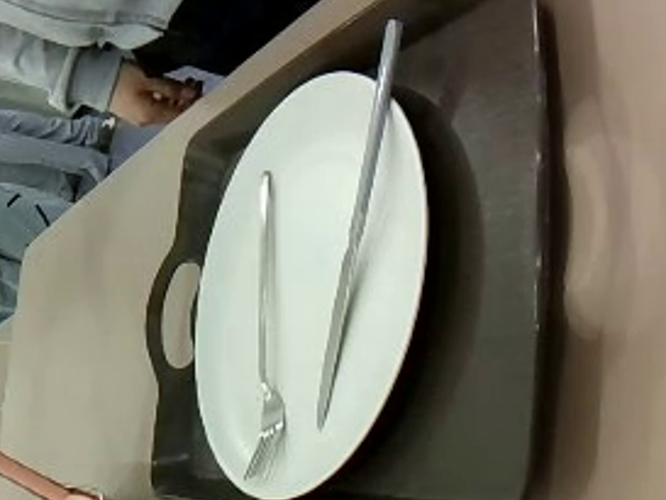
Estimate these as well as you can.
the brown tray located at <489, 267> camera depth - 42 cm
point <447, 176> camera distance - 45 cm
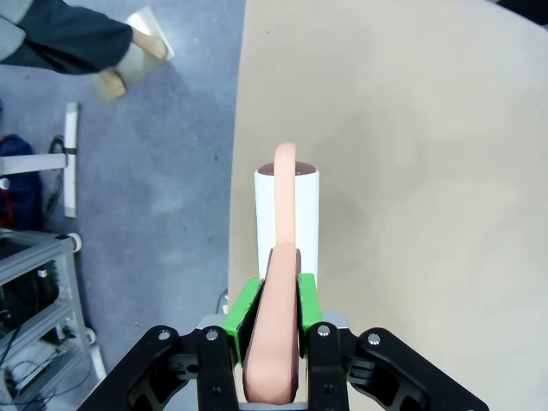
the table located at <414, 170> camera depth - 27 cm
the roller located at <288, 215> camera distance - 18 cm
